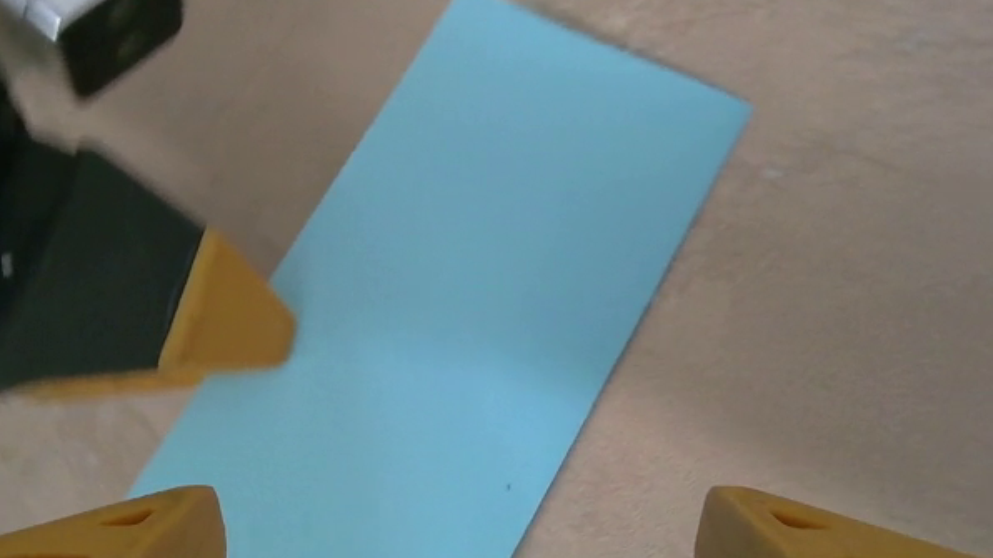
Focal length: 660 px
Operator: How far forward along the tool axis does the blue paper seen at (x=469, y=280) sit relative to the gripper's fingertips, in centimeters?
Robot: To be level with the blue paper seen at (x=469, y=280), the gripper must still advance 12.3 centimeters.
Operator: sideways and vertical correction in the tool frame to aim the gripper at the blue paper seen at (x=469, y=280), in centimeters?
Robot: Aligning the claw with the blue paper seen at (x=469, y=280) in gripper coordinates takes 0.2 centimeters right and 2.4 centimeters down.
